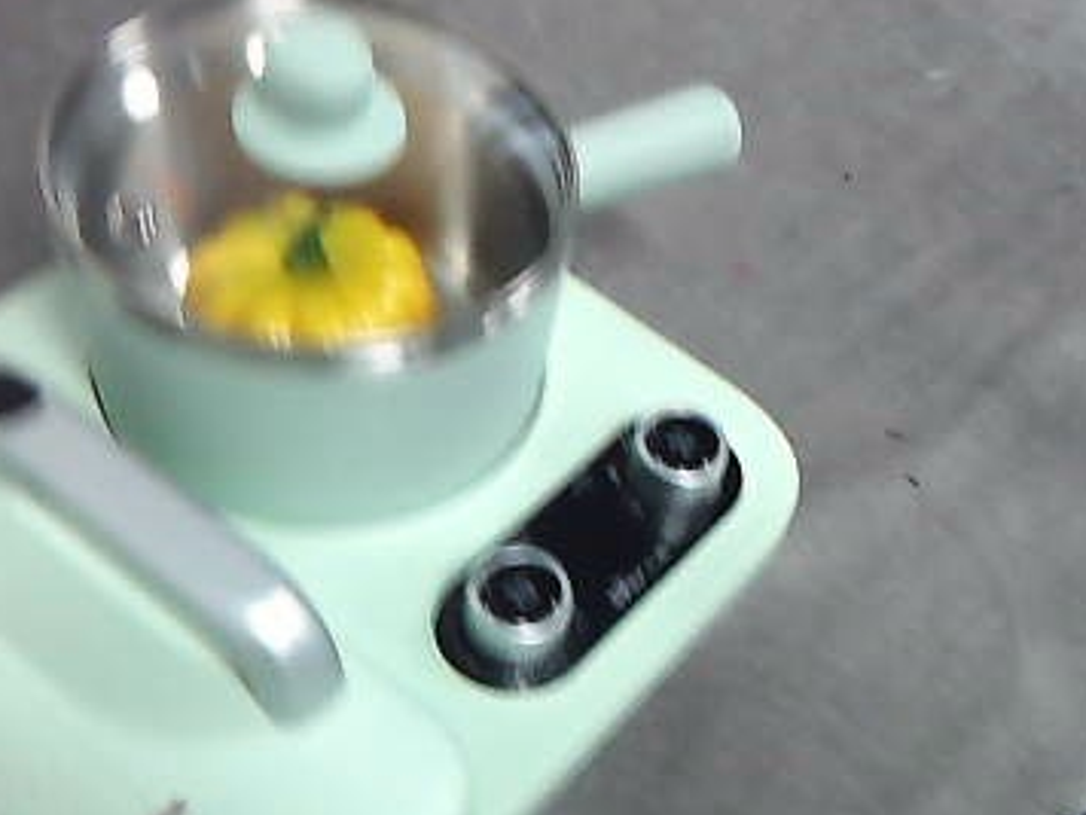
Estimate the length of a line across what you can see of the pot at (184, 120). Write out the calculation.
Physical size ~ 16.9 cm
Edge pixels: (295, 519), (421, 19)
Size in pixels = sqrt((421 - 295)**2 + (519 - 19)**2) = 516 px
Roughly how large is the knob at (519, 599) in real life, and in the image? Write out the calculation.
Physical size ~ 3.8 cm
Edge pixels: (506, 663), (530, 546)
Size in pixels = sqrt((530 - 506)**2 + (663 - 546)**2) = 119 px
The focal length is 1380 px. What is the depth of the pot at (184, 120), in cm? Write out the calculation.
Depth = focal length * physical size / size in pixels = 1380 * 16.9 / 516 = 45.2 cm
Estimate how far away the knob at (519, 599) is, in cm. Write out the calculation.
Depth = focal length * physical size / size in pixels = 1380 * 3.8 / 119 = 44.1 cm
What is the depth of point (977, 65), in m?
0.748
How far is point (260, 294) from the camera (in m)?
0.435
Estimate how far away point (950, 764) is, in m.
0.505
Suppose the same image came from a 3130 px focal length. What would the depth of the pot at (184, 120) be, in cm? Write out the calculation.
Depth = focal length * physical size / size in pixels = 3130 * 16.9 / 516 = 102.5 cm
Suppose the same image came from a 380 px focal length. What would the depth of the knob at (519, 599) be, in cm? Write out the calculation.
Depth = focal length * physical size / size in pixels = 380 * 3.8 / 119 = 12.1 cm
